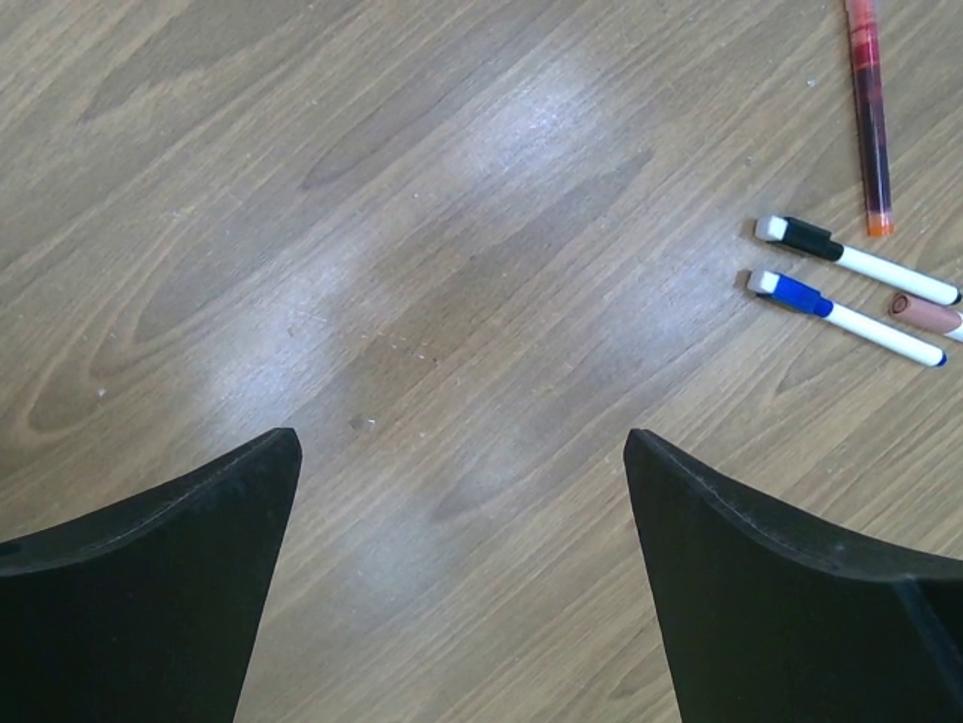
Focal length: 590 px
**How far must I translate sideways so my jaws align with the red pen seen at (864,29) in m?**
For the red pen seen at (864,29): 0.17 meters to the right.

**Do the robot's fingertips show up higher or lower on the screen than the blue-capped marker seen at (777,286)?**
The robot's fingertips are lower in the camera image.

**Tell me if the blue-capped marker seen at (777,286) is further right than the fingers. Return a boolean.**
True

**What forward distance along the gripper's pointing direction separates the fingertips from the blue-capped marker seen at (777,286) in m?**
Estimated 0.12 meters.

